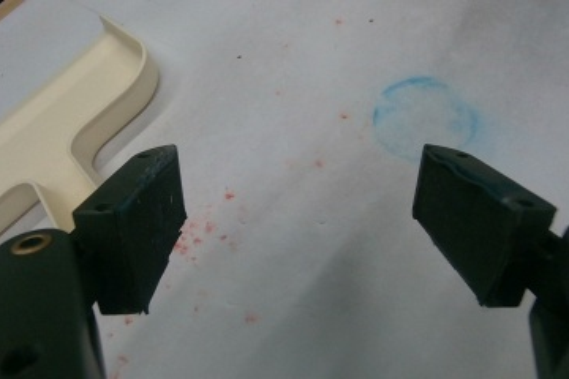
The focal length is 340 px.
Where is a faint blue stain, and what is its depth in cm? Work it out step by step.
Location: (422, 114)
Endpoints: (375, 130), (465, 104)
Size in the image = √((465 − 375)² + (130 − 104)²) = 94 px
Physical size ≈ 4.2 cm
Depth = focal length × physical size / size in the image = 340 × 4.2 / 94 = 15.2 cm
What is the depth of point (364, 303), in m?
0.130
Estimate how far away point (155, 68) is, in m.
0.216
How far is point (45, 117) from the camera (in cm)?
23.7
